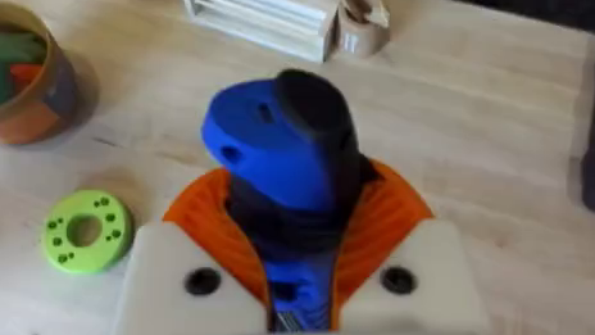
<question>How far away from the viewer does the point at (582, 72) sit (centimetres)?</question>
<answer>61.9 centimetres</answer>
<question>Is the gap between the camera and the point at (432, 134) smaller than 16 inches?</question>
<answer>no</answer>
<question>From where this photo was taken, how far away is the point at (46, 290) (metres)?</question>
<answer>0.506 metres</answer>
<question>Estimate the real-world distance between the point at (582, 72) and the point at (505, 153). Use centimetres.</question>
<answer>16.7 centimetres</answer>
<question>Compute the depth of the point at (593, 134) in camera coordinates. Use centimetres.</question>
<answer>57.5 centimetres</answer>
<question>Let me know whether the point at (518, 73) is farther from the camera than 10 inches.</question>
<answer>yes</answer>
